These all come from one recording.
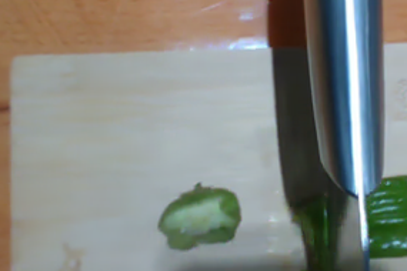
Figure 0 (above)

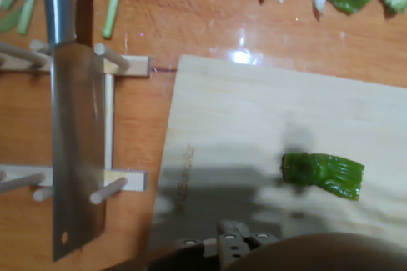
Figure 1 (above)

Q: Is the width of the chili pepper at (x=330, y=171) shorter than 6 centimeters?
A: Yes
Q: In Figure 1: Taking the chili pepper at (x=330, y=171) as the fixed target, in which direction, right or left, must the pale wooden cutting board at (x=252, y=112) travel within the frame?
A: right
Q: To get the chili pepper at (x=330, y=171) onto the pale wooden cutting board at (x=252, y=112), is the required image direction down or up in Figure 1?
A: up
